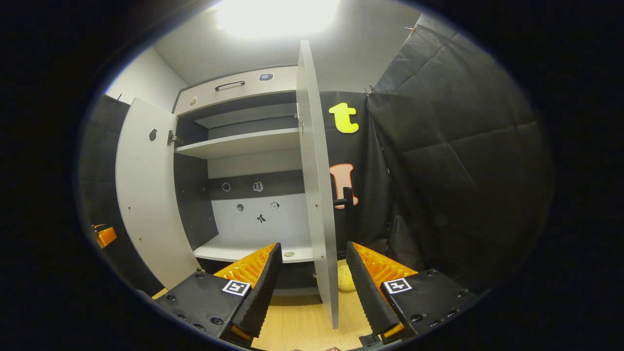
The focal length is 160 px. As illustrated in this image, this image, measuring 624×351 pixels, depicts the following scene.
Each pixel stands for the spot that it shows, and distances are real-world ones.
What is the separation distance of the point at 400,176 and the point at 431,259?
0.577 metres

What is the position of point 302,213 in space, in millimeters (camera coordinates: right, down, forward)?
(-41, 159, 619)

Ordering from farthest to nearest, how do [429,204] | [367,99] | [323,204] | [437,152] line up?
[367,99], [429,204], [437,152], [323,204]

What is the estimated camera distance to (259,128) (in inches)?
23.60

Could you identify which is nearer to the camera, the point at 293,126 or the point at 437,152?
the point at 437,152

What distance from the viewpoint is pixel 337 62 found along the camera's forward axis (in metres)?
1.067

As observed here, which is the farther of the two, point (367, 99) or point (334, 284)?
point (367, 99)

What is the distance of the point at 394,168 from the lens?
0.878 meters

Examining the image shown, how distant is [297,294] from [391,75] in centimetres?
145.2

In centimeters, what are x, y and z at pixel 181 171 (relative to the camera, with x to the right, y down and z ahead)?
(-42.6, -2.7, 37.5)

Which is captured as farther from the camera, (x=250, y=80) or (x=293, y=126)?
(x=293, y=126)

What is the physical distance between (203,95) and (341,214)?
99.7 cm

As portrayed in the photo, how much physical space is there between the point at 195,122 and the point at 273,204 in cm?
48.8

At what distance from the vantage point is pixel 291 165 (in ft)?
2.036

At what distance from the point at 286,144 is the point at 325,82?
919mm

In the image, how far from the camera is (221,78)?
365 millimetres

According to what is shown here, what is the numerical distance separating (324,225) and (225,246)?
20.79 inches

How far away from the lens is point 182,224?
35.1cm

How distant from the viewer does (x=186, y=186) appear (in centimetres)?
39.9

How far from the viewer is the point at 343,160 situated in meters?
0.983

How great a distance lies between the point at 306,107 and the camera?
20.1 cm

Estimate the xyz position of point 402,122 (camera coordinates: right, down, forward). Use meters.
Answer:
(0.463, -0.335, 0.671)

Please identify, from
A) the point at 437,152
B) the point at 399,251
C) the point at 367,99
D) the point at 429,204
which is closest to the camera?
the point at 437,152
